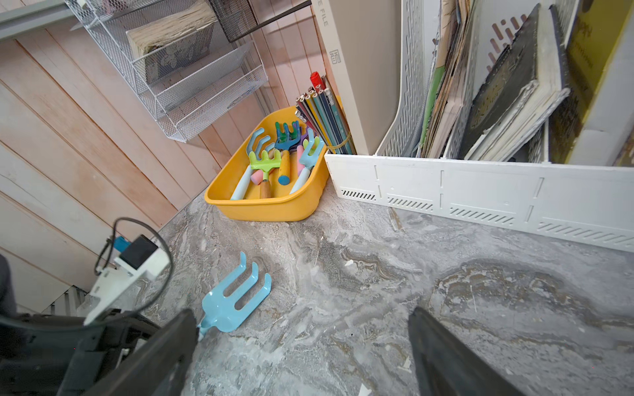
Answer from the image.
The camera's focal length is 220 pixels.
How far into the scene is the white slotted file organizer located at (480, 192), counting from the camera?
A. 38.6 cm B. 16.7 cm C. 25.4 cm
C.
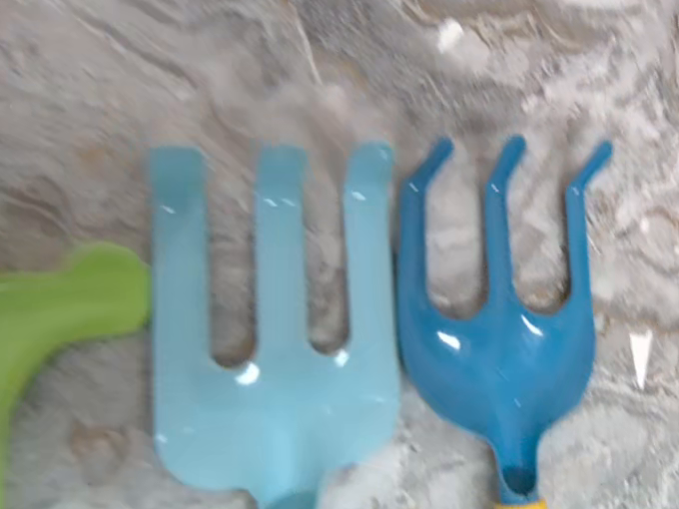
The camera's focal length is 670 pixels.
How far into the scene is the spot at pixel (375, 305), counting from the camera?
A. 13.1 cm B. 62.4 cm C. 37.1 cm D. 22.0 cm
D.
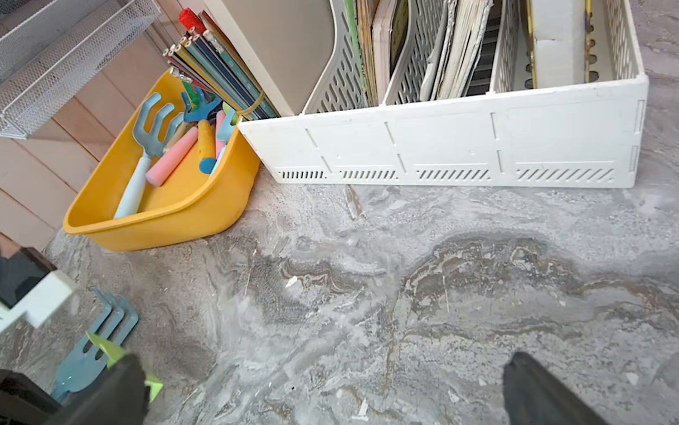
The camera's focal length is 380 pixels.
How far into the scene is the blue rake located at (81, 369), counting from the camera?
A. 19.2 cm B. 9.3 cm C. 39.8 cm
C.
